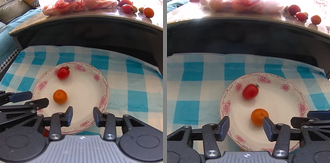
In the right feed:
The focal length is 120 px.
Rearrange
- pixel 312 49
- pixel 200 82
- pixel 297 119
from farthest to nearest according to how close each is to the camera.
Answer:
pixel 312 49
pixel 200 82
pixel 297 119

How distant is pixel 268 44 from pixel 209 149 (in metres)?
0.28

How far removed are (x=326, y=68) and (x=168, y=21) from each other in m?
0.54

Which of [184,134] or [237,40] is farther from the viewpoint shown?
[237,40]

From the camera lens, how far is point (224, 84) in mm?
276

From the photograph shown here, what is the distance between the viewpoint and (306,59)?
1.139 feet

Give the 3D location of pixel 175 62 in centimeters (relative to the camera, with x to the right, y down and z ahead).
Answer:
(-19.4, -5.5, 26.2)

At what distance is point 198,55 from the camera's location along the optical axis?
0.28m

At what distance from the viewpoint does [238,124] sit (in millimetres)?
203

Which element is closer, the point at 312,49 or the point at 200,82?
the point at 200,82

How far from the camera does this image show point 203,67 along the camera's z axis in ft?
0.95

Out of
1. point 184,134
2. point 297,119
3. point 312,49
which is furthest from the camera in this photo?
point 312,49

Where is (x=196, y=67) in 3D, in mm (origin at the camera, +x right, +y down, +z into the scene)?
(-139, -40, 284)

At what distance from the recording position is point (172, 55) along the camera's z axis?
10.00 inches

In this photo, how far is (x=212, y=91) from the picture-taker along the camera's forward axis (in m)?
0.26

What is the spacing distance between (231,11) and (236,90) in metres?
0.18

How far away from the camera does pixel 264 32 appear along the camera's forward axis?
0.859 feet

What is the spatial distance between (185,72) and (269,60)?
0.23 metres

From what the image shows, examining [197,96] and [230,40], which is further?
[230,40]

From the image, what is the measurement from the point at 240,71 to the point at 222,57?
0.203 ft

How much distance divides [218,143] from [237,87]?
0.12 m

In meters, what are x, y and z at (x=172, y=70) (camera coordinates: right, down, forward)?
(-0.205, -0.035, 0.264)

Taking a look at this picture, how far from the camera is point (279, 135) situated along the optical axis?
0.08 m
